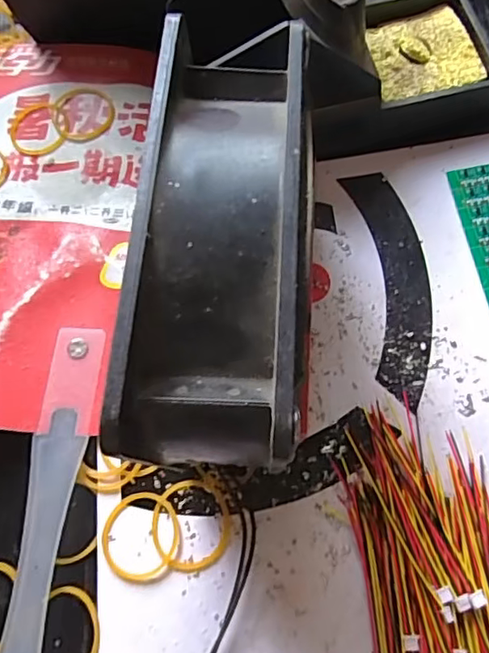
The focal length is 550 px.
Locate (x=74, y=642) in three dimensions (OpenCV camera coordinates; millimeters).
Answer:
(-61, 113, 227)

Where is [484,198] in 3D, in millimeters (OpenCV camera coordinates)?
(114, -61, 244)

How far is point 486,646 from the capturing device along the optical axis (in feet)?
0.635

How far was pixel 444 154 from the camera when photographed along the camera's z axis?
0.837 ft

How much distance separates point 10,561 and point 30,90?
220 mm

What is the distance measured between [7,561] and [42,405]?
0.059 metres

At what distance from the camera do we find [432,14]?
0.258 metres

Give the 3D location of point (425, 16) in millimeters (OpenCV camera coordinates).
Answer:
(95, -162, 259)

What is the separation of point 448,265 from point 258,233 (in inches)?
5.77

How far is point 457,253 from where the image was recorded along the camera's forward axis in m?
0.243

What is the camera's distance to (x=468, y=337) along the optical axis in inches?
9.16

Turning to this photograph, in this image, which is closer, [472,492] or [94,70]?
[472,492]

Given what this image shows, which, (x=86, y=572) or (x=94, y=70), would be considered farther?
(x=94, y=70)

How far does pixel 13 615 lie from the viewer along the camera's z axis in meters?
0.228

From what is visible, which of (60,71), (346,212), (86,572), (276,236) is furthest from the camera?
(60,71)

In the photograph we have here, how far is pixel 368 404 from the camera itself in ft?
0.760

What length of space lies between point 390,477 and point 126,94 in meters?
0.224

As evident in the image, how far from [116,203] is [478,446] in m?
0.196

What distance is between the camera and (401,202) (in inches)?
9.95

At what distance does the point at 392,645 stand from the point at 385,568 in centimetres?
2.4

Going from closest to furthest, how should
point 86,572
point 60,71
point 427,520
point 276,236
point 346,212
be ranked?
point 276,236 < point 427,520 < point 86,572 < point 346,212 < point 60,71

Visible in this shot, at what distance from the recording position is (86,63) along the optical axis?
0.285 metres
